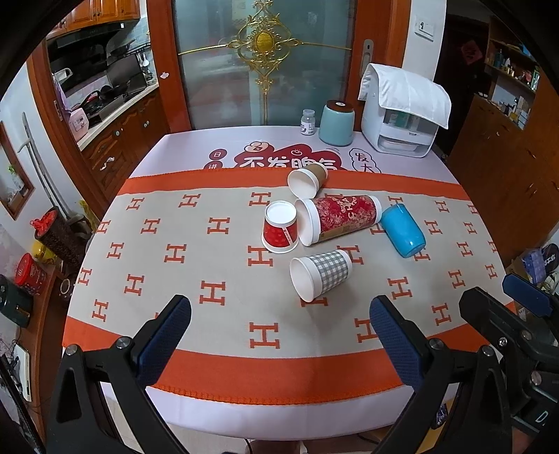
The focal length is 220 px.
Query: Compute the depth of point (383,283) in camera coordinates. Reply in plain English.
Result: The camera sees point (383,283) at a depth of 14.2 in.
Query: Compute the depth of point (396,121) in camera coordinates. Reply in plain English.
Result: The camera sees point (396,121) at a depth of 21.4 in.
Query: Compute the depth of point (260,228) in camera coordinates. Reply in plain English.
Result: The camera sees point (260,228) at a depth of 17.0 in.
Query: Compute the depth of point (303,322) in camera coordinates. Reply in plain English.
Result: The camera sees point (303,322) at a depth of 12.7 in.
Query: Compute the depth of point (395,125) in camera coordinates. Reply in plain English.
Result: The camera sees point (395,125) at a depth of 21.2 in.
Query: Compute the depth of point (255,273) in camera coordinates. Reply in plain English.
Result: The camera sees point (255,273) at a depth of 14.7 in.
